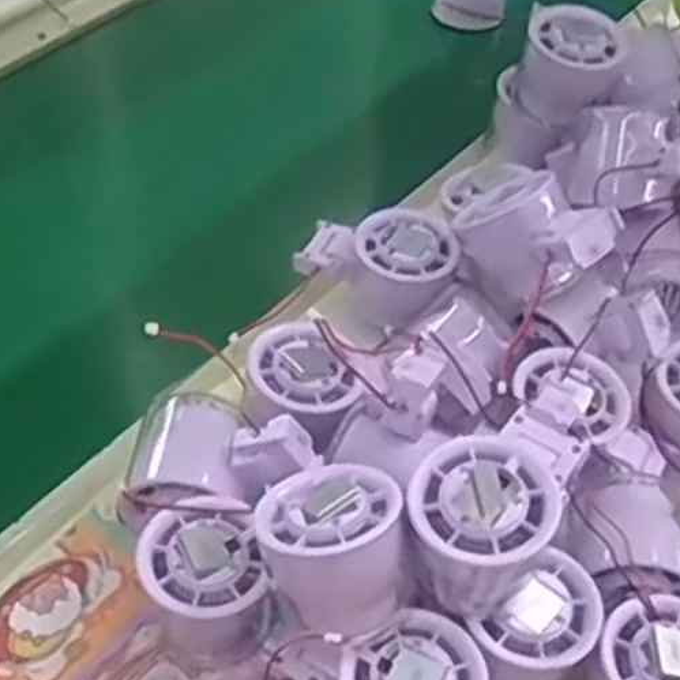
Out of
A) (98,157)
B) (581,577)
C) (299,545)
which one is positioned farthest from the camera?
(98,157)

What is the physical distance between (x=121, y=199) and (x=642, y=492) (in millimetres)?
1145

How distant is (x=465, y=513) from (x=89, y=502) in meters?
0.206

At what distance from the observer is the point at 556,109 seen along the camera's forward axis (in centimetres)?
62.8

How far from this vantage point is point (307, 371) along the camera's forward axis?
49.4cm

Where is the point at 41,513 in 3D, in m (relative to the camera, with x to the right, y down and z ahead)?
(-0.150, 0.087, 0.504)

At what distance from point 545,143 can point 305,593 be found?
14.47 inches

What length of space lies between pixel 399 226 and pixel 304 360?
4.61 inches

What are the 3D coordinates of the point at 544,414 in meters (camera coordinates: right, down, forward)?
(0.090, 0.033, 0.445)

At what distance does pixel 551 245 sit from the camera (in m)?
0.502

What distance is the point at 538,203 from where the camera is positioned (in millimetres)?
531

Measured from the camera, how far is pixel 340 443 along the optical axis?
480 millimetres

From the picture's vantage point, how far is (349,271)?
585mm

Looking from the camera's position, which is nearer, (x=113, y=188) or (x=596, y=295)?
(x=596, y=295)

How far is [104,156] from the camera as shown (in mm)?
1441

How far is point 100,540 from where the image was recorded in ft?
1.581

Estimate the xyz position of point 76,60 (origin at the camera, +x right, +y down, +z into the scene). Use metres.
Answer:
(-0.347, -0.367, 1.367)

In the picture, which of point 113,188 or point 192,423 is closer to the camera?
point 192,423

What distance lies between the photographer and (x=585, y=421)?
502mm

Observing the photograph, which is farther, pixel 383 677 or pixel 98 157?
pixel 98 157

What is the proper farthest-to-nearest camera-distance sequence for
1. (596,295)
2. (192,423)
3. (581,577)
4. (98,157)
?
(98,157), (596,295), (192,423), (581,577)

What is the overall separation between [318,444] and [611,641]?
157 mm

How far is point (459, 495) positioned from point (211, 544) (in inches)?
4.32
